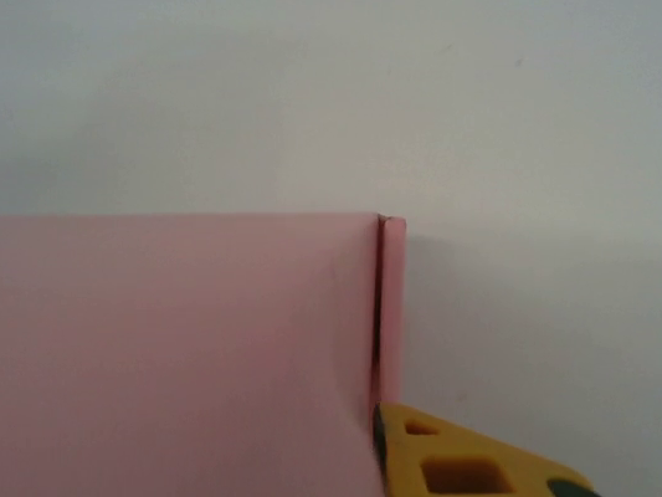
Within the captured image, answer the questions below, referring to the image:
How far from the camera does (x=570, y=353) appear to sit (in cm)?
14.5

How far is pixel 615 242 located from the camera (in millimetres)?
170

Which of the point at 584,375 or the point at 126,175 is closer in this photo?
the point at 584,375

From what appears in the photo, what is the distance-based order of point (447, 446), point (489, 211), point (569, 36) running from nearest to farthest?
1. point (447, 446)
2. point (489, 211)
3. point (569, 36)

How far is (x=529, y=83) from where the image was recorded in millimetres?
241

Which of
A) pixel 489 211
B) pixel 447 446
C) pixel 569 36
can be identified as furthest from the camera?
pixel 569 36

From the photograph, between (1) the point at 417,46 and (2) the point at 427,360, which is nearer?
(2) the point at 427,360

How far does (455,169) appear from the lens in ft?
0.67

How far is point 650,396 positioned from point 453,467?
9.6 cm

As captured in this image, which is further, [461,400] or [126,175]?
[126,175]

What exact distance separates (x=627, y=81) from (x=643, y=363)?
0.16 m

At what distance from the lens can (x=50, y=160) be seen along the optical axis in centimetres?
24.4

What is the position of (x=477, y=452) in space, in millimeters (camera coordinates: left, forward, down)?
(-22, 71, 31)

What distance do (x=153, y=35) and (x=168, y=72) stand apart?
2.21 inches

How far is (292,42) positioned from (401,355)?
22.1 cm

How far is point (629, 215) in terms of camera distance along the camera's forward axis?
17.7cm

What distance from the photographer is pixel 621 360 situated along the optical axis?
0.14 metres

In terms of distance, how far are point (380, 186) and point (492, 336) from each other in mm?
80

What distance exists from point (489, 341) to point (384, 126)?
12.2cm

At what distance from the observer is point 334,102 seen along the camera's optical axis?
249mm

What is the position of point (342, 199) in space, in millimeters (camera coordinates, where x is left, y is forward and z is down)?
(-5, 202, -20)

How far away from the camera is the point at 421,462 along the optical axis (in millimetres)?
70

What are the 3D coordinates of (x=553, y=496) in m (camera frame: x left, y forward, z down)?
(-0.028, 0.059, 0.031)
